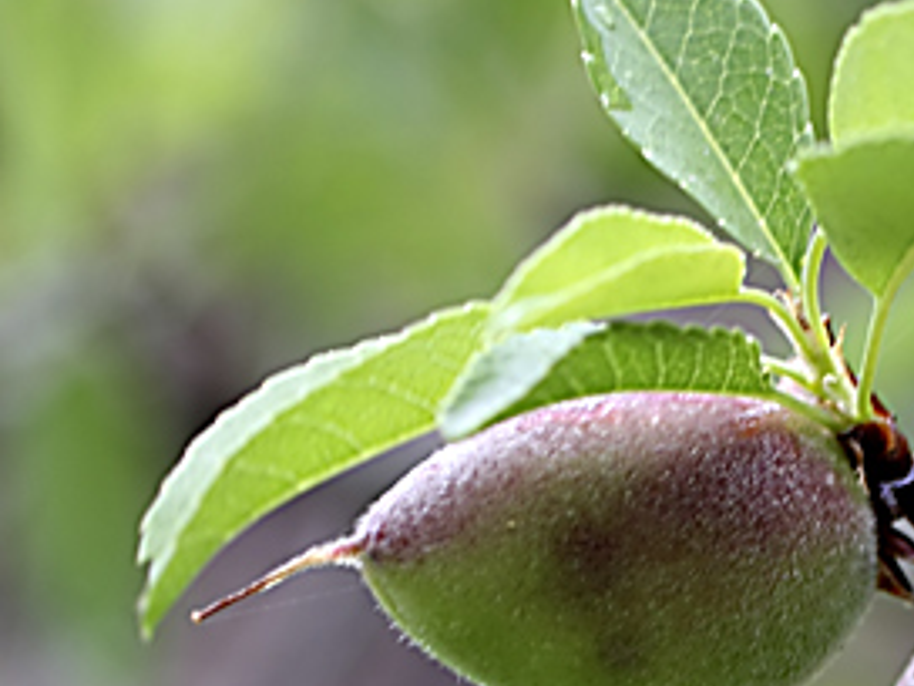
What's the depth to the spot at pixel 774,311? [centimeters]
~21.3cm
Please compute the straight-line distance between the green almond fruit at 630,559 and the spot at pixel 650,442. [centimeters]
~0.7cm
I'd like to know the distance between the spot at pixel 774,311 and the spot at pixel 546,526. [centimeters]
~2.1cm
